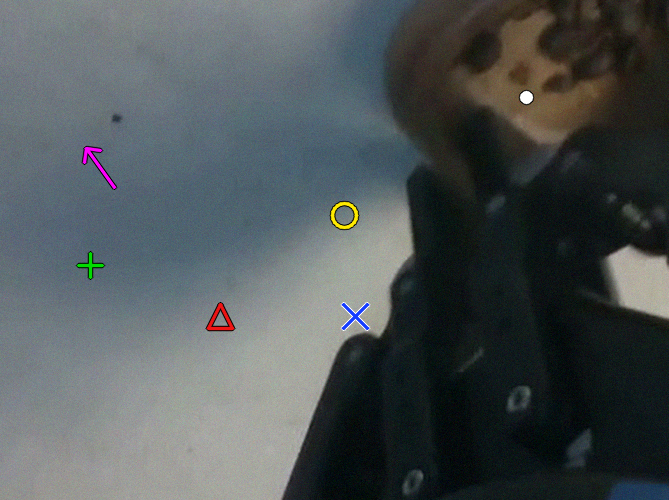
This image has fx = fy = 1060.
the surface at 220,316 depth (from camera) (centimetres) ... 29
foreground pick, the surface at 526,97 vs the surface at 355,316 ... surface at 526,97
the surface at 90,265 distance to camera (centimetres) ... 27
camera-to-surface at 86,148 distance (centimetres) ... 25
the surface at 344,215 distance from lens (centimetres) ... 28
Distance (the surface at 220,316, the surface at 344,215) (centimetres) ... 5
